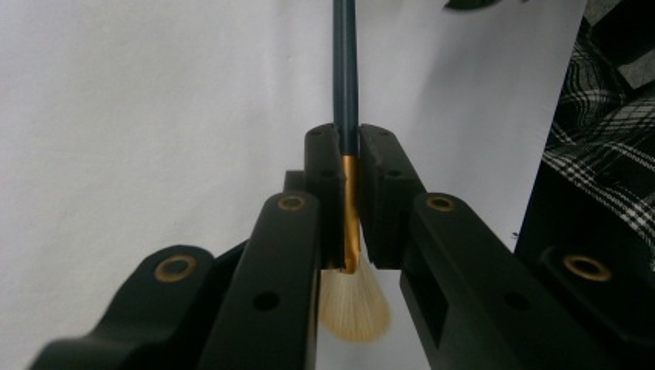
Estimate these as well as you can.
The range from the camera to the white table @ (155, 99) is 13.9 centimetres.
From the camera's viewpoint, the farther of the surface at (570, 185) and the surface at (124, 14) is the surface at (570, 185).
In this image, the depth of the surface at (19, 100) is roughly 13.1 centimetres.
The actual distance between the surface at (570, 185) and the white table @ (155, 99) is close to 25.4 centimetres.
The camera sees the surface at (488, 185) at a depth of 15.7 centimetres.
